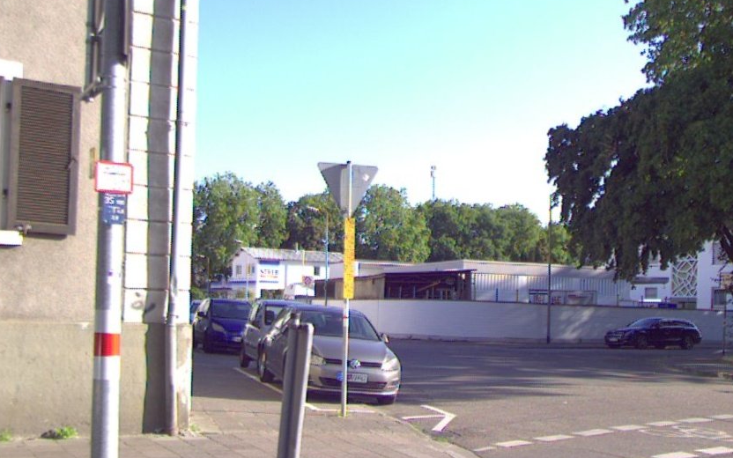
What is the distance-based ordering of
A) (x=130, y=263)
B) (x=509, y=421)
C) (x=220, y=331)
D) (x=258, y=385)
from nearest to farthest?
(x=130, y=263) → (x=509, y=421) → (x=258, y=385) → (x=220, y=331)

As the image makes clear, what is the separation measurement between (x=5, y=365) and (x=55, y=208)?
1.55 meters

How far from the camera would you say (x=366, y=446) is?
8.81m

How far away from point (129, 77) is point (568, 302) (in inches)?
1310

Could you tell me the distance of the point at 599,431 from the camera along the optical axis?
33.0 ft

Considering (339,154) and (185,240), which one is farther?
(339,154)

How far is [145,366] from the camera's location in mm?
9149

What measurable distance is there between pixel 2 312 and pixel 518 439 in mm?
5582

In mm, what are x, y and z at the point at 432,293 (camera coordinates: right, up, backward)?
(2983, -2855, -38997)

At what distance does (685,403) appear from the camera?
1265 centimetres

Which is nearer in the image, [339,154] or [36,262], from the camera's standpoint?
[36,262]

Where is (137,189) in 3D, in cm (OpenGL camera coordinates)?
(-236, 38, -915)

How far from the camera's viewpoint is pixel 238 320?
24.1 m

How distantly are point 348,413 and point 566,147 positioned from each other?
21.3m

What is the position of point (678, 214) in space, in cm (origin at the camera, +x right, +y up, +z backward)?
(882, 37, -2420)

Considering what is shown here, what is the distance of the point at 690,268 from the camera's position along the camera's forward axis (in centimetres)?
5718

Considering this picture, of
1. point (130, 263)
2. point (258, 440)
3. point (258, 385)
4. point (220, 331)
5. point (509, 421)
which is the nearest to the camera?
point (258, 440)

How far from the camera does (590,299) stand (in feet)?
133

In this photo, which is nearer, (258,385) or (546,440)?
(546,440)

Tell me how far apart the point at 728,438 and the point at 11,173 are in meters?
8.02

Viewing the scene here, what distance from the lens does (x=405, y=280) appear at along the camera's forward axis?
144 ft

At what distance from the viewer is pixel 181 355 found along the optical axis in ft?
30.6

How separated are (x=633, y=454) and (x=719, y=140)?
54.3ft
